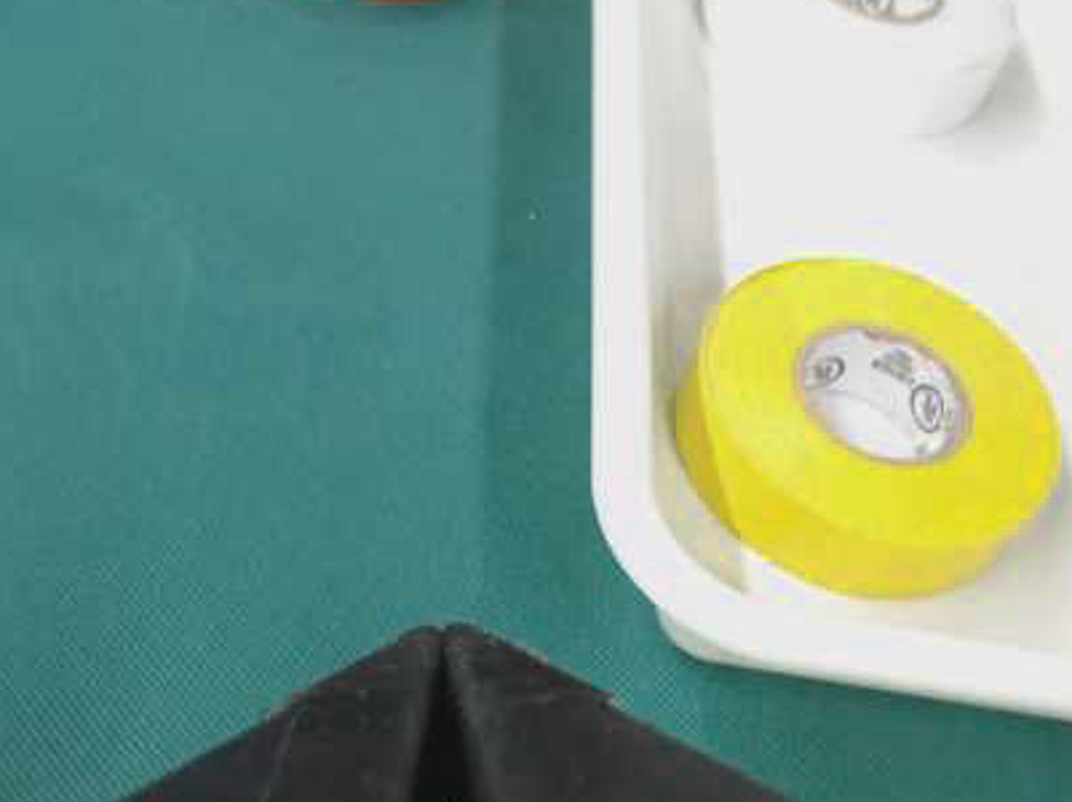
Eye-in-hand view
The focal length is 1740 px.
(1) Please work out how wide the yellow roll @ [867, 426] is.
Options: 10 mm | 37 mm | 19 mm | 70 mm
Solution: 70 mm
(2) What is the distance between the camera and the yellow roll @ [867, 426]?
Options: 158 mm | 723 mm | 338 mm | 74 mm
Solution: 338 mm
